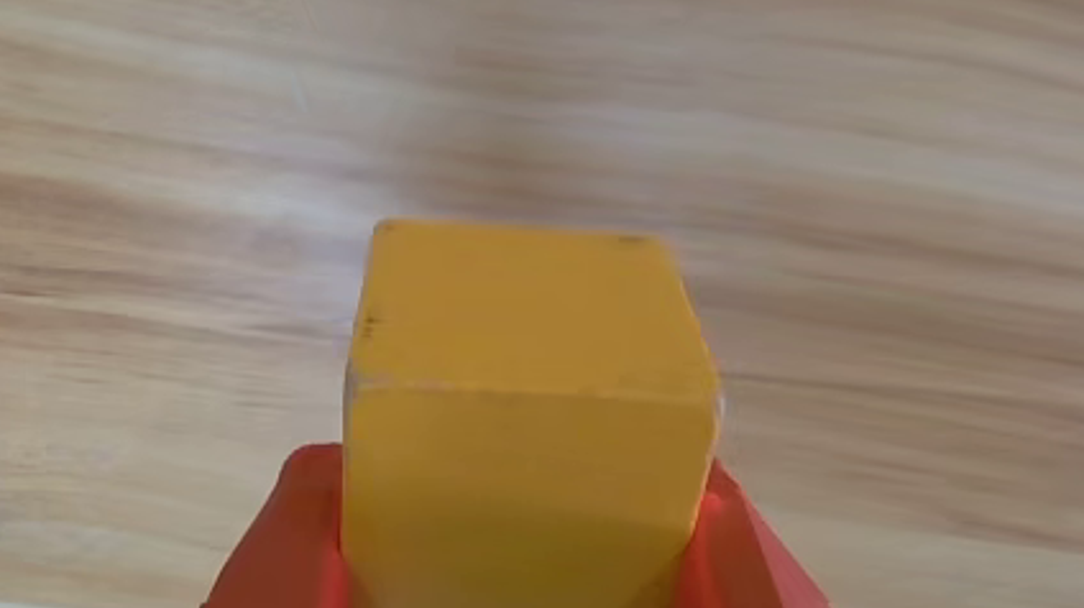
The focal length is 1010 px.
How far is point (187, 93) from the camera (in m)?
0.233
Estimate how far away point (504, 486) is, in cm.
11.7
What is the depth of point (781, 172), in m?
0.240
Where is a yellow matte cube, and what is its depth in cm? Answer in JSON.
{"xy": [533, 374], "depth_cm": 11.2}
